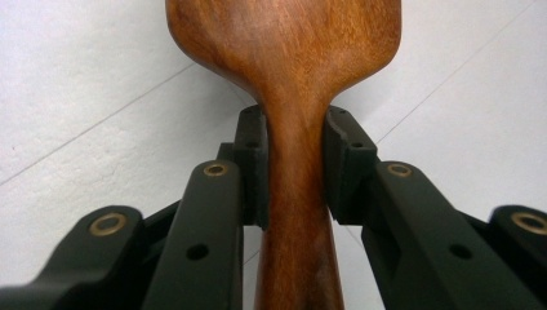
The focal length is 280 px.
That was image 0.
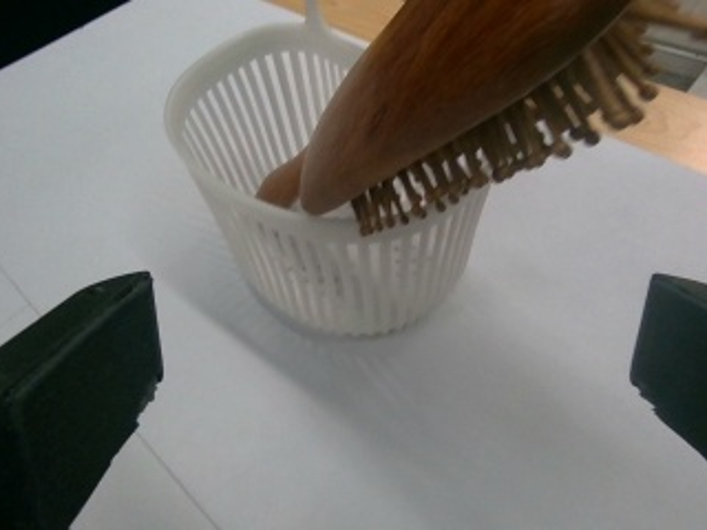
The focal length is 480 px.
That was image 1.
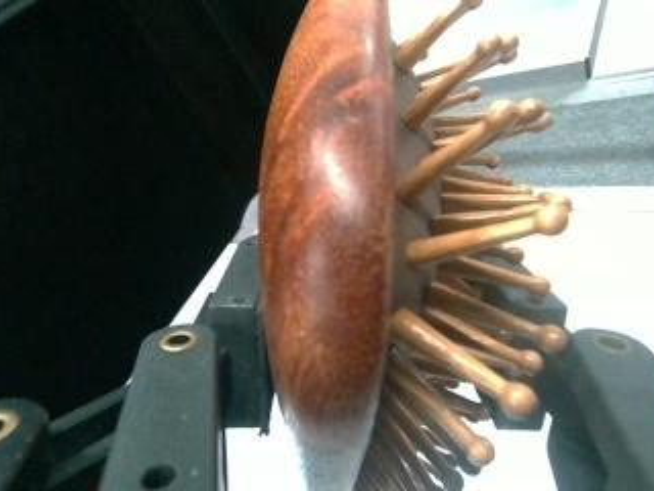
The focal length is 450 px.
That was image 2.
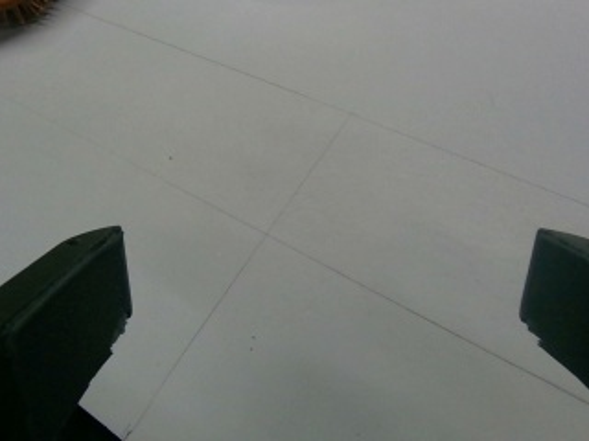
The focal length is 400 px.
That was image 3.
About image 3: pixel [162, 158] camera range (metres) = 0.230
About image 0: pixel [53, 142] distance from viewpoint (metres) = 0.126
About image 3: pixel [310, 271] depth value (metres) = 0.193
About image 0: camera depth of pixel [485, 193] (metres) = 0.157
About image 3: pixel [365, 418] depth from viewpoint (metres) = 0.161
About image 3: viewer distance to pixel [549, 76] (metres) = 0.244
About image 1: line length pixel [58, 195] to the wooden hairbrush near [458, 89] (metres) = 0.311
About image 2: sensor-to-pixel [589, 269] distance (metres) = 0.357
